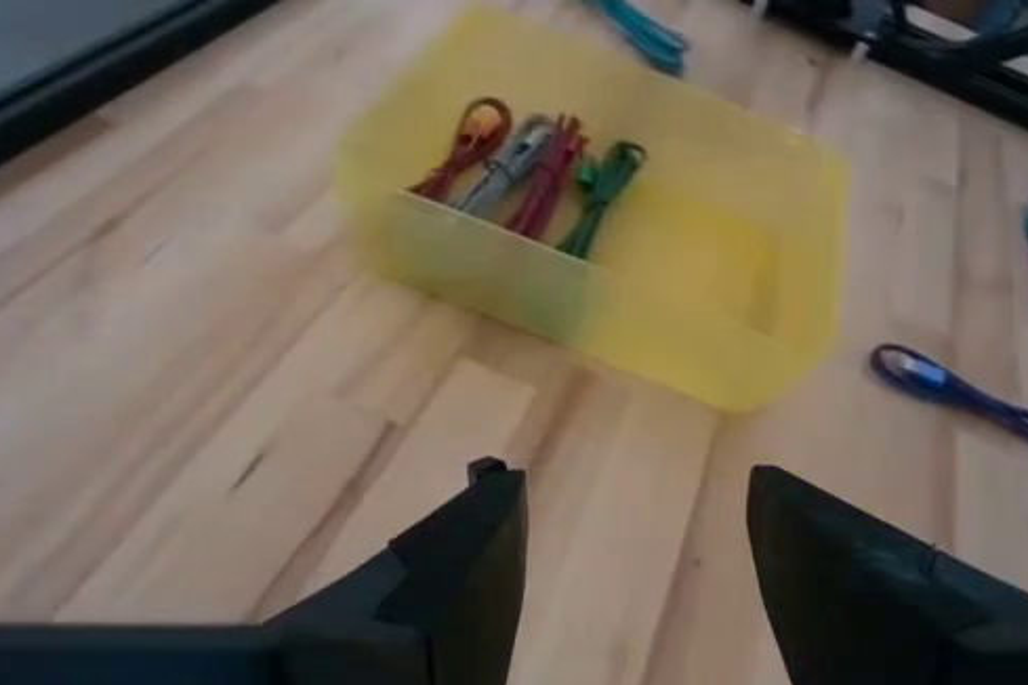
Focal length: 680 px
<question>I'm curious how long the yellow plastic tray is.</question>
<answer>about 25.6 centimetres</answer>
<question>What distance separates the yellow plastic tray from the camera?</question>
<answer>about 45.5 centimetres</answer>
